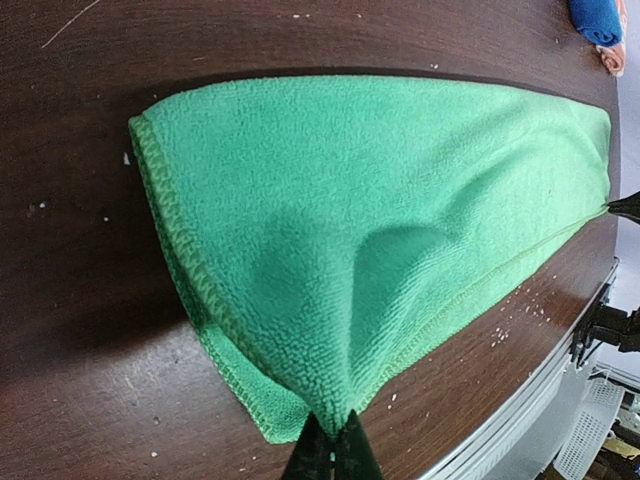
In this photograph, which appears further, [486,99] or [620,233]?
[620,233]

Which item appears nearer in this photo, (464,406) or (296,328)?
(296,328)

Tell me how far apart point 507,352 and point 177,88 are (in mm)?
322

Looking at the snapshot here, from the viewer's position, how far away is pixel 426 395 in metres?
0.216

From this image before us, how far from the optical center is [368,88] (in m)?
0.133

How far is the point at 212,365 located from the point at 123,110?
104 millimetres

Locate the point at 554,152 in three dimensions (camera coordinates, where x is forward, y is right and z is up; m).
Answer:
(0.250, 0.205, 0.089)

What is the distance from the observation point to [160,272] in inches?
4.40

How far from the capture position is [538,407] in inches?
15.27

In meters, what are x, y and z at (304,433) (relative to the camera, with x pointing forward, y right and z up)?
(0.077, -0.006, -0.047)

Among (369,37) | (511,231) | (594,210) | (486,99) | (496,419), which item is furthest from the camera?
(594,210)

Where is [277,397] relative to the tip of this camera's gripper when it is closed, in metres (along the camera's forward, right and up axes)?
(0.042, -0.023, -0.011)

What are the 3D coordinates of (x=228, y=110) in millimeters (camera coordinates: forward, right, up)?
(106, -35, 48)

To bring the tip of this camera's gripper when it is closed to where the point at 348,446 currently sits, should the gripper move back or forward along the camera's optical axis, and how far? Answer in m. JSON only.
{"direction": "back", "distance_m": 0.021}

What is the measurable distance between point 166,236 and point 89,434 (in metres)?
0.095

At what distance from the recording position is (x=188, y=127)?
0.100 metres

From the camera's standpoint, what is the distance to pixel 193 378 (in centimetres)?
12.5

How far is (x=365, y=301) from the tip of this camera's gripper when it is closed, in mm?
53

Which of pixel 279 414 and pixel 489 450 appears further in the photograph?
pixel 489 450

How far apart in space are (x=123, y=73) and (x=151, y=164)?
0.037m

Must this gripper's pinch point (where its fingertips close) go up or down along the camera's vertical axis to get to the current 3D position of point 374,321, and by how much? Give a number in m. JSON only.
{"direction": "up", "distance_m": 0.025}

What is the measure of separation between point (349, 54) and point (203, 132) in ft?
0.253

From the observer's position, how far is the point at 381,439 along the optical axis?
0.200 m

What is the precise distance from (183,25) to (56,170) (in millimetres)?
68

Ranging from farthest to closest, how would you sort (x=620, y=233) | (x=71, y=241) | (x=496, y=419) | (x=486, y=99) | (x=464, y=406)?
(x=620, y=233)
(x=496, y=419)
(x=464, y=406)
(x=486, y=99)
(x=71, y=241)

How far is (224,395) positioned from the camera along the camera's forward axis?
0.441 ft

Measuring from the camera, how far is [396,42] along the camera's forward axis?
0.146 meters
